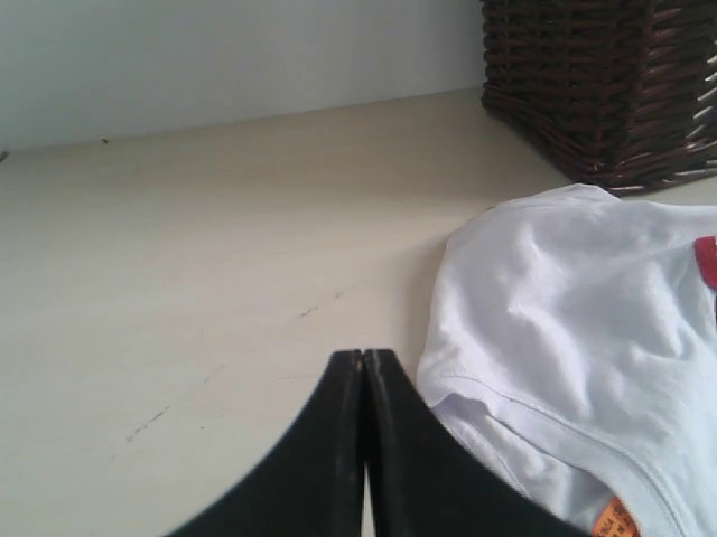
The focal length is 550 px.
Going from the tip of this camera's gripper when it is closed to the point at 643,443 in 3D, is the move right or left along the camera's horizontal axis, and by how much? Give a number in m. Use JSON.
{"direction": "right", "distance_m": 0.135}

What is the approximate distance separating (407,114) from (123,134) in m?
0.336

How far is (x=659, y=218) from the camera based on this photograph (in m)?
0.338

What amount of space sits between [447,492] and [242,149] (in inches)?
22.36

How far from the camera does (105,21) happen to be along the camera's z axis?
585 mm

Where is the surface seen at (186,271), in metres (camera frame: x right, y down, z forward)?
(-0.133, 0.022, 0.431)

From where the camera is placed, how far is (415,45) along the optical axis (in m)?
0.632

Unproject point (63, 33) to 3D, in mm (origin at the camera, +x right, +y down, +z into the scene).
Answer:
(-309, -222, 587)

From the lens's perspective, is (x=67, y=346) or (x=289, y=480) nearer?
(x=289, y=480)

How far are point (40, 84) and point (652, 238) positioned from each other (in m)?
0.622

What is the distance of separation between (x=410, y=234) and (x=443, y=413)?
0.171 m

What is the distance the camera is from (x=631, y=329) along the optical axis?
0.315 metres

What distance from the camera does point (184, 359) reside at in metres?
0.355

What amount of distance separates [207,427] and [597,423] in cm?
20.8

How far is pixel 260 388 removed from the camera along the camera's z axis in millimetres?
329

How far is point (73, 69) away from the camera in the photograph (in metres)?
0.611

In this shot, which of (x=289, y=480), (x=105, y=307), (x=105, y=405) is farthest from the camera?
(x=105, y=307)

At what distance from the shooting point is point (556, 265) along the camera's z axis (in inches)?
13.76

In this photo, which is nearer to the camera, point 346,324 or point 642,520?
point 642,520

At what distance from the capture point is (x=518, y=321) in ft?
1.115

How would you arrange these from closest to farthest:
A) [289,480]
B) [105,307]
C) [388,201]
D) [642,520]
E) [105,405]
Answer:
1. [289,480]
2. [642,520]
3. [105,405]
4. [105,307]
5. [388,201]

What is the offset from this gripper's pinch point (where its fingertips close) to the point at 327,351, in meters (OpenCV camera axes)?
(-0.020, 0.036, 0.226)

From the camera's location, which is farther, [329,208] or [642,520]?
[329,208]

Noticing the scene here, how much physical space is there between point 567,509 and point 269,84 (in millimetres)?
533

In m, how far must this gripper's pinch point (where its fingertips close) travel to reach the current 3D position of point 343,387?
0.024

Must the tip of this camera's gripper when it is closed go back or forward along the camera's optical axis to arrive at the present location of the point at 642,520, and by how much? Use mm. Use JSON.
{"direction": "forward", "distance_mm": 118}

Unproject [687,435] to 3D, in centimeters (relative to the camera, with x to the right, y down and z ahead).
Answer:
(15.6, 9.1, 26.2)
